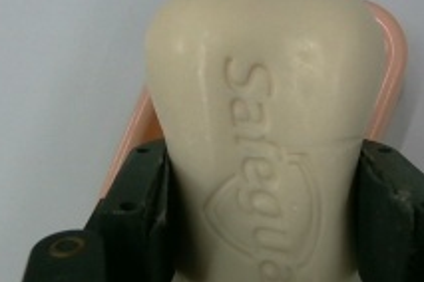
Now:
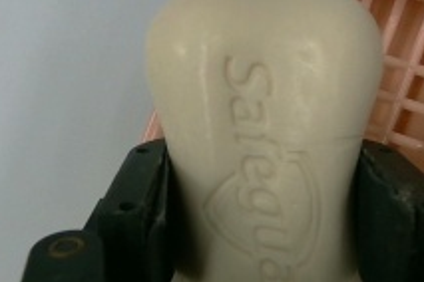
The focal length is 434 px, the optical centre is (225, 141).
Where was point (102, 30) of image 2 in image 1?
[104, 47]
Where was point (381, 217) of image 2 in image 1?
on the gripper
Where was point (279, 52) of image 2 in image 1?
moved
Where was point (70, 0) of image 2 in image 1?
[80, 23]
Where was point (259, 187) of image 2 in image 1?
moved
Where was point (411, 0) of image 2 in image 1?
hidden
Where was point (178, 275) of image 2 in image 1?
on the gripper
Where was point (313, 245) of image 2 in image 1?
moved
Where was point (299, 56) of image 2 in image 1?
moved
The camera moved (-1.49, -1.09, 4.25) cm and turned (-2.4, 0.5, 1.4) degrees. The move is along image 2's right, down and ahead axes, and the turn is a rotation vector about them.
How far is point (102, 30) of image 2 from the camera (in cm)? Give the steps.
Match in image 1: (104, 47)
Lens distortion: small
With the camera's turn undone = (104, 47) rotated by (2.4, -0.5, -1.4) degrees = (96, 31)
Parallax in x = 96 - 102 = -6 px, too small to triangulate
Depth ≈ 16.9 cm
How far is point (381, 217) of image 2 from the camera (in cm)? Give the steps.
Match in image 1: it moves with the camera, so can't triangulate
Depth ≈ 7.8 cm
